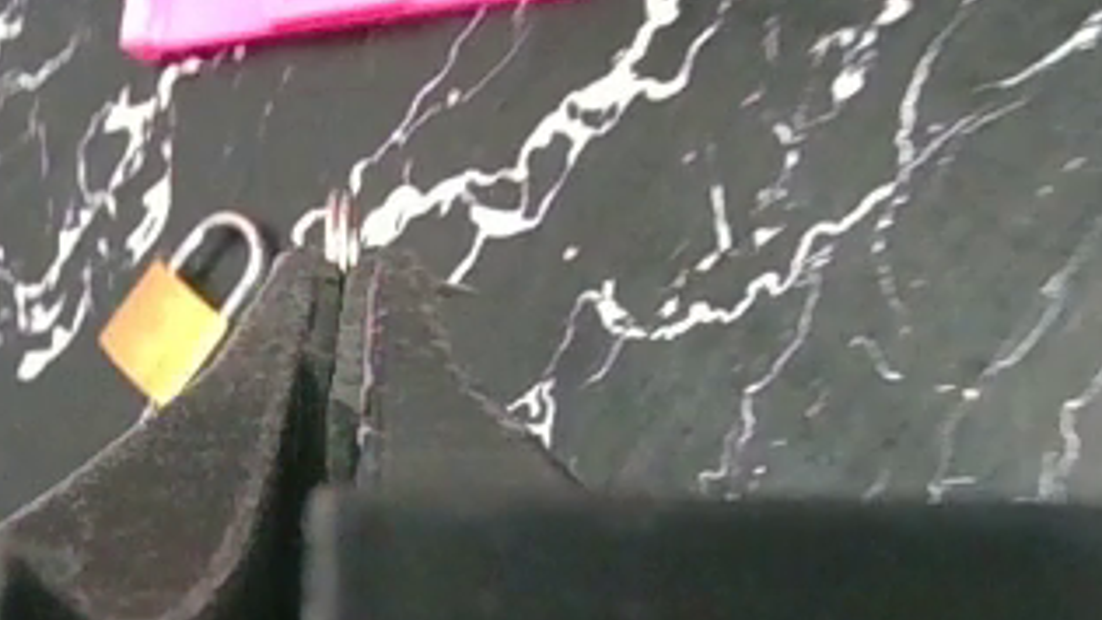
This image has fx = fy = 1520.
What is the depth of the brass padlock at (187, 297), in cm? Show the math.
True size ≈ 5.7 cm
Edge pixels: (131, 377), (245, 218)
Size in pixels = √((245 - 131)² + (377 - 218)²) = 196 px
Depth = focal length × true size / size in pixels = 1520 × 5.7 / 196 = 44.2 cm
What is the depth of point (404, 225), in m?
0.425
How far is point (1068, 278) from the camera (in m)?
0.331
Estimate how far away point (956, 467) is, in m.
0.329
